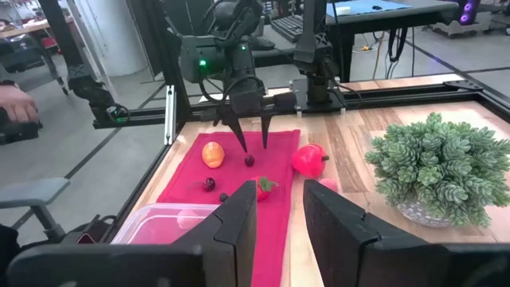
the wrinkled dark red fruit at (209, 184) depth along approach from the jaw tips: 31.0 cm
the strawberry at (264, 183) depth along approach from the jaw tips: 27.4 cm
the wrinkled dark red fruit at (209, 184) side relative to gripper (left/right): left
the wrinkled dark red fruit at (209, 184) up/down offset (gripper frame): down by 17.2 cm
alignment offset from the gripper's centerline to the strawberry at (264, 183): right by 0.4 cm / down by 15.1 cm
